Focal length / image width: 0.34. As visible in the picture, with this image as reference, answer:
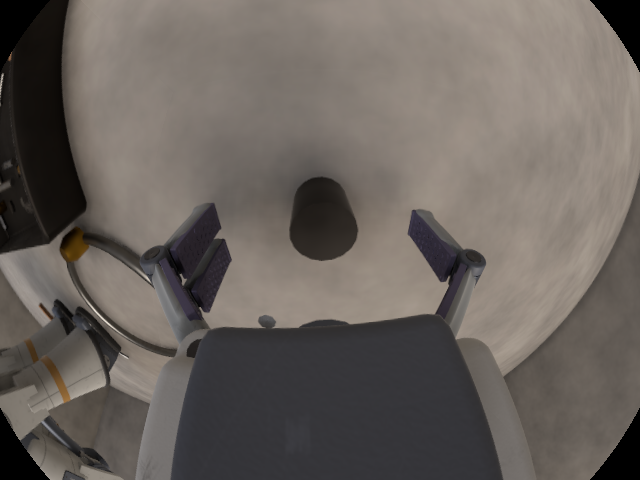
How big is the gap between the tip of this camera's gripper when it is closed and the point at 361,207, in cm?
5.1

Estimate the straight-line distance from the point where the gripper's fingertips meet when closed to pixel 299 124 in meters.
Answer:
0.069

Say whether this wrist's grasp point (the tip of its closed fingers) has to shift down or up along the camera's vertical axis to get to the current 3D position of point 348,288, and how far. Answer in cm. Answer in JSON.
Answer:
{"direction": "down", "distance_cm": 5.8}

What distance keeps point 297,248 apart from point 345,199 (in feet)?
0.137

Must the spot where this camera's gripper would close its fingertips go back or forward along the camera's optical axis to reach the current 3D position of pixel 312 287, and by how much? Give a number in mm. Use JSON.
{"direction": "forward", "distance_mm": 81}

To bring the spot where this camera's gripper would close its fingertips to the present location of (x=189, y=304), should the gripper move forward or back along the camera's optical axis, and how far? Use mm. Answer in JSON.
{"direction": "back", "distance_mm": 77}

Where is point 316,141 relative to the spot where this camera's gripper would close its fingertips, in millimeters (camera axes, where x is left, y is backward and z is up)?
(0, -4, 58)

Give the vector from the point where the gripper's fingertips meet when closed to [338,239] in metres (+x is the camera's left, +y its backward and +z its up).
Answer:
(-0.013, 0.005, -0.008)

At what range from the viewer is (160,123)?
11.6 cm

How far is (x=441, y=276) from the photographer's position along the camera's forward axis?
0.322 ft

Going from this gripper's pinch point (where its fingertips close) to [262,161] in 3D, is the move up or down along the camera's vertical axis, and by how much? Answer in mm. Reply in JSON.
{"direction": "up", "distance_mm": 47}

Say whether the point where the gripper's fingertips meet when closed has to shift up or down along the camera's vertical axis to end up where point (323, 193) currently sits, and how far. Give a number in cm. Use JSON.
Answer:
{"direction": "up", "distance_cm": 1.9}

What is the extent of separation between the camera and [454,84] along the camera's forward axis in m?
0.109

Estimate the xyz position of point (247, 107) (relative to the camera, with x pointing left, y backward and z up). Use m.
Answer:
(0.048, -0.120, 0.087)

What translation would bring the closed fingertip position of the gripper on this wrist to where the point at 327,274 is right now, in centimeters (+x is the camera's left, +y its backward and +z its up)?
(-0.9, -7.2, -4.1)

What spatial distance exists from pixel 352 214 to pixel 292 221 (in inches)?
1.32

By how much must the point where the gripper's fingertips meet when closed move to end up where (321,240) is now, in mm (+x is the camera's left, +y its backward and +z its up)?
(-3, 5, -9)

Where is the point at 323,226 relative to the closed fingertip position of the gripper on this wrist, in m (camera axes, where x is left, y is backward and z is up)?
(-0.004, 0.010, -0.001)

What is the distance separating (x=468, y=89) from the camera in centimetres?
11.0

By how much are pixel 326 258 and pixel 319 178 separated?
0.184ft
